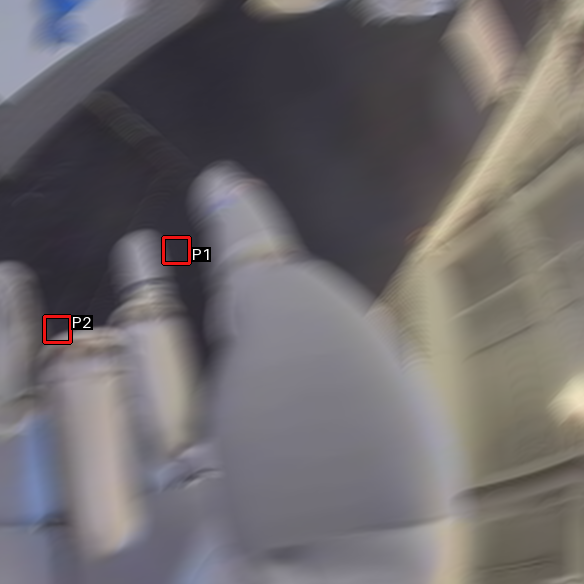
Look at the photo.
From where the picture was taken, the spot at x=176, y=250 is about 88 centimetres away.
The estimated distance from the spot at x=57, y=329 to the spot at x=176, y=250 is 41 centimetres.
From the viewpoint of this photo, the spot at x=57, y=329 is 56 centimetres away.
